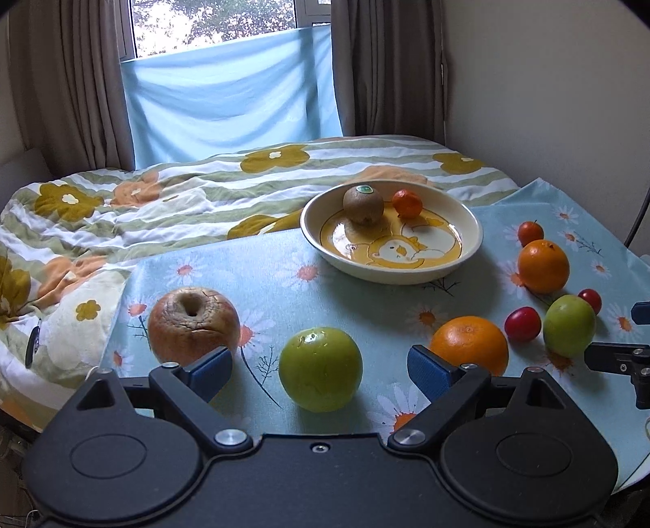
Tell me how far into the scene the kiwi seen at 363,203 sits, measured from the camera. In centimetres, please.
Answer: I'd estimate 33.9 centimetres.
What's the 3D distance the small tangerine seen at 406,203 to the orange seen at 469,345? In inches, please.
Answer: Somewhere around 8.5 inches.
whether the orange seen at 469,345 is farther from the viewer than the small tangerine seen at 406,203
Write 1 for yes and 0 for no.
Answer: 0
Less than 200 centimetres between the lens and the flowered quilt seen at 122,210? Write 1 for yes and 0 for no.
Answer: 1
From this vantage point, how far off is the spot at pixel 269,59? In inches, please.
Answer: Approximately 47.9 inches.
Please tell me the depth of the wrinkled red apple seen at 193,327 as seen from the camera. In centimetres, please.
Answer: Depth: 18.7 centimetres.
